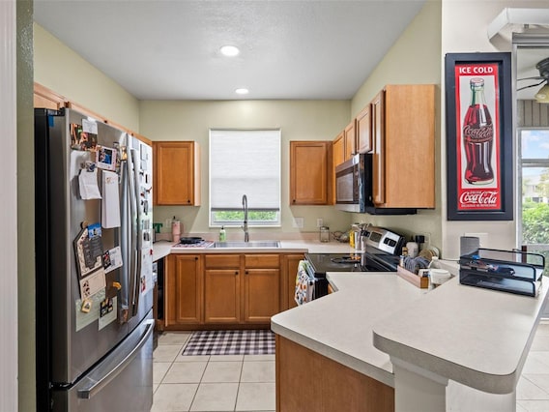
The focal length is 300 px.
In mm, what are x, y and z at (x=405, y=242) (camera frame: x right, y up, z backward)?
(991, -274, -2252)

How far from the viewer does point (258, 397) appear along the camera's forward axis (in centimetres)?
210

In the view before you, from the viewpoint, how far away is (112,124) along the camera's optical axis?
9.59ft

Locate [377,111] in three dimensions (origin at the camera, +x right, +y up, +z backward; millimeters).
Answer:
(689, 630, -1993)

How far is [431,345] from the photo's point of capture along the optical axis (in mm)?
665

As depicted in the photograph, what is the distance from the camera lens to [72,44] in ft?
8.18

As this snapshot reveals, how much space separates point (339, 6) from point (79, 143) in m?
1.83

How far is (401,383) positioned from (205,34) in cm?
255

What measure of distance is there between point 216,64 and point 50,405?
8.94 ft

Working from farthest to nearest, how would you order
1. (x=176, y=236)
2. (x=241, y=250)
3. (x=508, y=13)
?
(x=176, y=236) → (x=241, y=250) → (x=508, y=13)

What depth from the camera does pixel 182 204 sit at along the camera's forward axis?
354 cm

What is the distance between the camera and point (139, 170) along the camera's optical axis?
71.4 inches

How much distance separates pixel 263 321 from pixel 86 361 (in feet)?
6.62

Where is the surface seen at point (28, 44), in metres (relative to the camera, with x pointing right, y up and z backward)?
(-0.74, 0.48, -0.90)

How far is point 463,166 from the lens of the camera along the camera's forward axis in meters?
1.76

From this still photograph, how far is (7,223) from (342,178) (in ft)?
7.88

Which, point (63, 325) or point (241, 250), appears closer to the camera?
point (63, 325)

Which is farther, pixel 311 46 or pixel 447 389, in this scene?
pixel 311 46

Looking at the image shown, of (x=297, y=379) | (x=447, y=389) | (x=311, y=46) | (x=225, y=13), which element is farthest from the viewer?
(x=311, y=46)

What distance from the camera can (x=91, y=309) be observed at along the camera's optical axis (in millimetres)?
1330

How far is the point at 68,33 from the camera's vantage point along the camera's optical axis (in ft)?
7.69

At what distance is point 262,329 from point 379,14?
3036mm

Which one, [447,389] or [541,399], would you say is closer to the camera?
[447,389]
